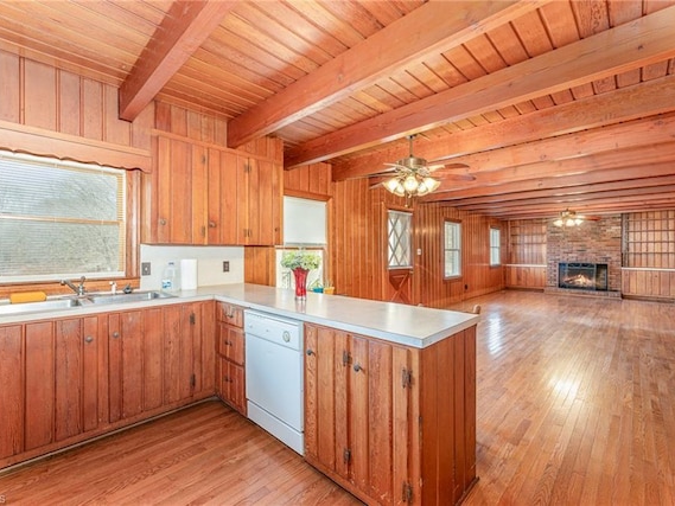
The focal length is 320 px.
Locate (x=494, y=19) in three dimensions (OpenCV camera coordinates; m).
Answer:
(0.72, -1.07, 1.48)

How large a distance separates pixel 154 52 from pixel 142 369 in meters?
2.24

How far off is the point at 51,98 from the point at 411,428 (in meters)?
3.22

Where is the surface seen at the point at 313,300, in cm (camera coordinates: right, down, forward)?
(-19, 37, 248)

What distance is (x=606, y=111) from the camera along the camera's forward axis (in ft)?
8.63

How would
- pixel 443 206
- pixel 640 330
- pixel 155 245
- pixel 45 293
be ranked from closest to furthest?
pixel 45 293 < pixel 155 245 < pixel 640 330 < pixel 443 206

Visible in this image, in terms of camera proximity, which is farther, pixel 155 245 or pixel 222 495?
pixel 155 245

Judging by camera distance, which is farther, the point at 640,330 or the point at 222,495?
the point at 640,330

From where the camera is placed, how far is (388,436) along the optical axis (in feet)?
5.15

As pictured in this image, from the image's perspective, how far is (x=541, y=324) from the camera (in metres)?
5.85

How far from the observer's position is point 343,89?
213cm

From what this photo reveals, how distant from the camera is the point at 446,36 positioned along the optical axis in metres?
1.61

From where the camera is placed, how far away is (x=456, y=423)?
1.71 meters

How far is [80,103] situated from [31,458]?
2483 millimetres

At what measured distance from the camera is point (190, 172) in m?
2.97

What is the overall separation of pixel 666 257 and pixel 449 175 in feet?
27.2

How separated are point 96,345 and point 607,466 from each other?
346 cm

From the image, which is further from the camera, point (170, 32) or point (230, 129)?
point (230, 129)

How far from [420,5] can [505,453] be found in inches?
110

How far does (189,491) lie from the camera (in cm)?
180

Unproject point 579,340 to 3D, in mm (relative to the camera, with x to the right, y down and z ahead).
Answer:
(3590, 1306, 4792)

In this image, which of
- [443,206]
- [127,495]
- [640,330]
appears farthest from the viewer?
[443,206]

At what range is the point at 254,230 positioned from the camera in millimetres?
3444
